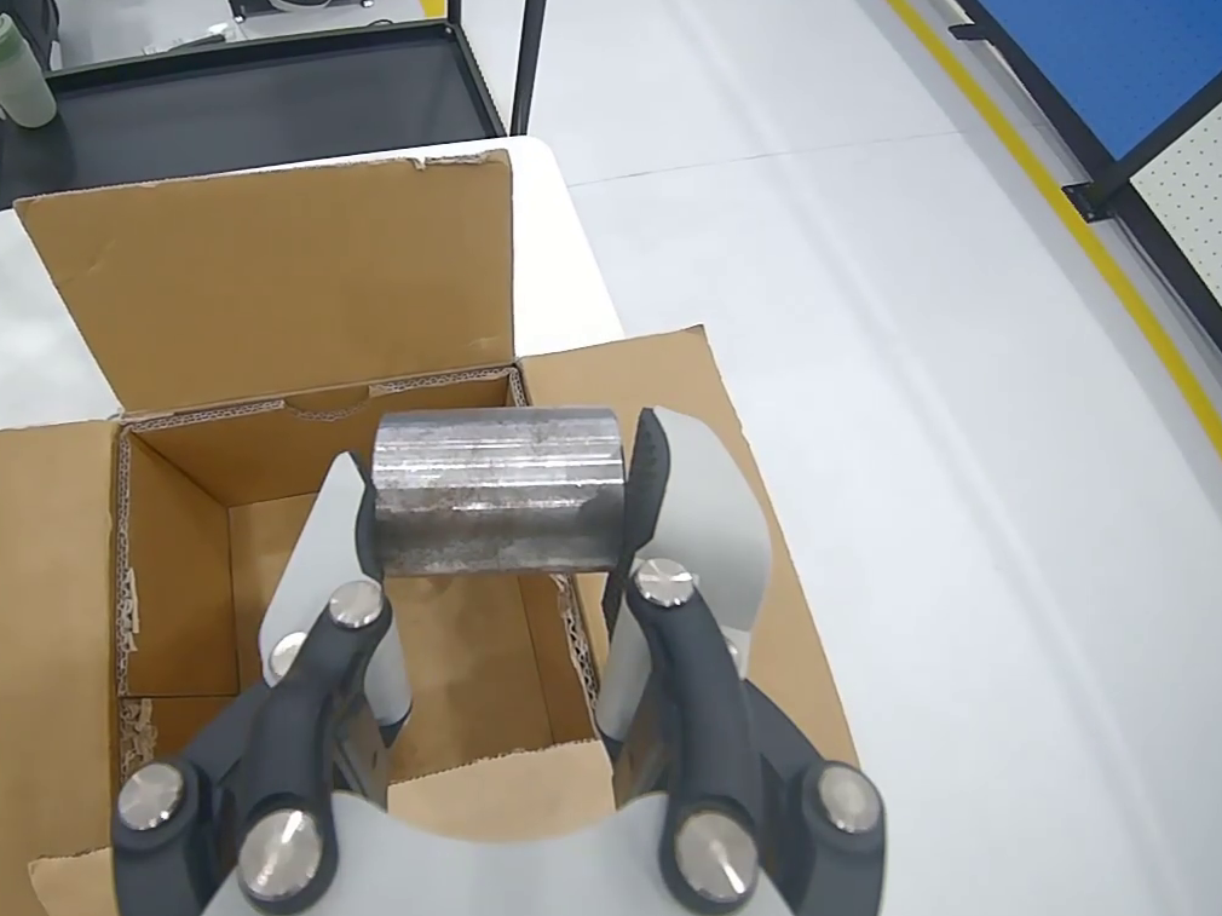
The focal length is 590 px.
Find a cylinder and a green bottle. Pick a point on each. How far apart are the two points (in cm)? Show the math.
Cylinder: pixel (495, 491), depth ≈ 11.1 cm
Green bottle: pixel (3, 75), depth ≈ 75.7 cm
Difference across the image ≈ 89.7 cm
Depth difference = 75.7 - 11.1 = 64.6 cm
Distance = √(difference across the image² + depth difference²) = √(89.7² + 64.6²) = 110.5 cm
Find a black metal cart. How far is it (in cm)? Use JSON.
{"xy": [252, 94], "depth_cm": 88.7}
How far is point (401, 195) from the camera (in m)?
0.273
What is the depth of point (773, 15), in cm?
173.1
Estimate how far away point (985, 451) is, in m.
1.250
